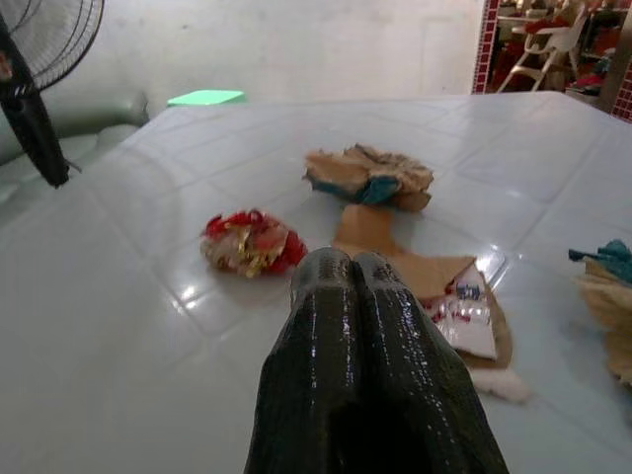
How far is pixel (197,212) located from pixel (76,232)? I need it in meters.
Looks like 0.111 m.
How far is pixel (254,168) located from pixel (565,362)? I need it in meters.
Looks like 0.378 m.
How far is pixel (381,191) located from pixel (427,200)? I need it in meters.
Looks like 0.062 m.
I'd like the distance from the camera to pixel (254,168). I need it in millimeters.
About 490 mm.
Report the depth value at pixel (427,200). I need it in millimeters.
371 mm, roughly.
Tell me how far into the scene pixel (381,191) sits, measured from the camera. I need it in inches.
That's 13.1 in.
